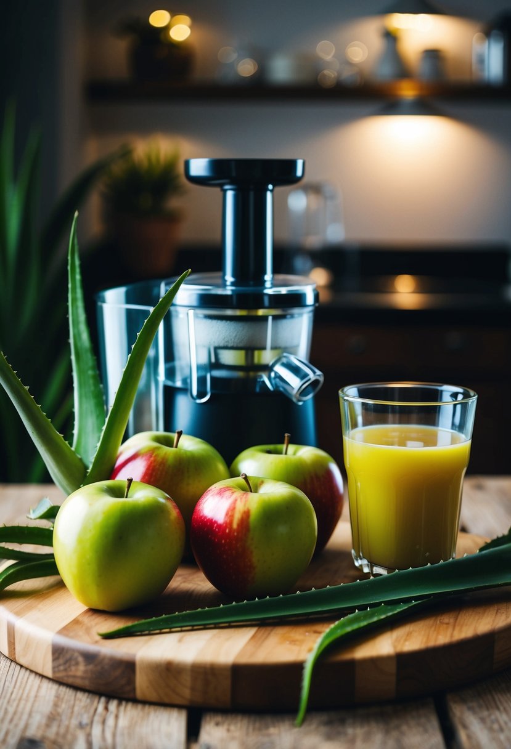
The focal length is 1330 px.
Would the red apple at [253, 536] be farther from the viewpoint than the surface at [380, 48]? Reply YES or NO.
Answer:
NO
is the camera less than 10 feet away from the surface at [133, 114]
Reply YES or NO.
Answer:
YES
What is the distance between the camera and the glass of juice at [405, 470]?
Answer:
2.9 feet.
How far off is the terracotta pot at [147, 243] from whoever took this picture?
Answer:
7.6 feet.
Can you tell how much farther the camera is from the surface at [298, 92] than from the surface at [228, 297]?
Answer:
By about 4.7 feet.
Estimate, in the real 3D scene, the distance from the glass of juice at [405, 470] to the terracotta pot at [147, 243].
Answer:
My estimate is 5.0 feet.
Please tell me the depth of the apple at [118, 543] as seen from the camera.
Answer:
Close to 2.5 feet.
